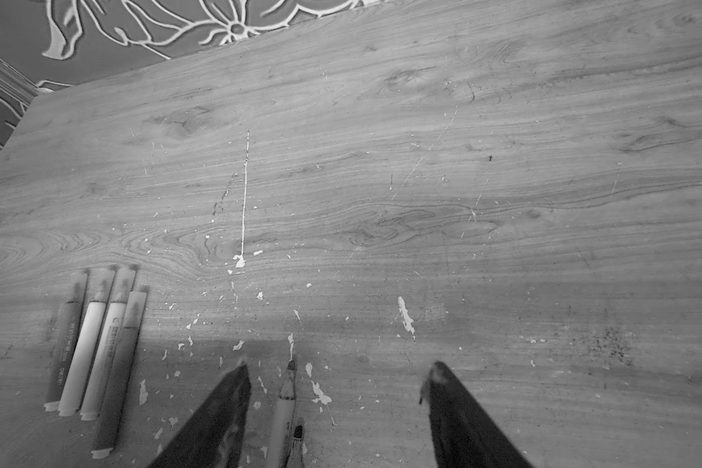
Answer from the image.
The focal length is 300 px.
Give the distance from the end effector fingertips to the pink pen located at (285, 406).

16.9 centimetres

